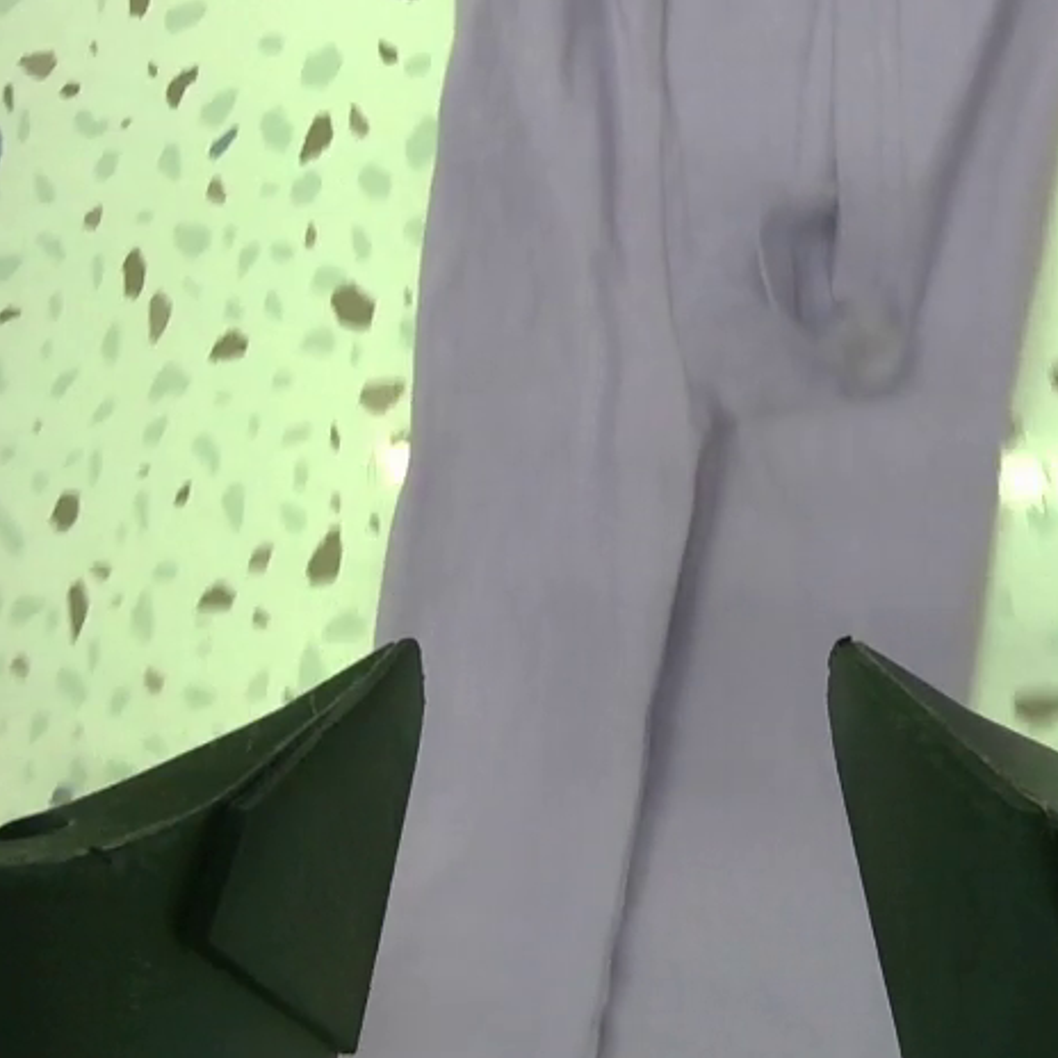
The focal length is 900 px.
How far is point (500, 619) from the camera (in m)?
0.346
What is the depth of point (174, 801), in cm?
8.1
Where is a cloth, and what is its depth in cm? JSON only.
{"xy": [737, 226], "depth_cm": 31.4}
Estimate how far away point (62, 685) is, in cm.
41.2
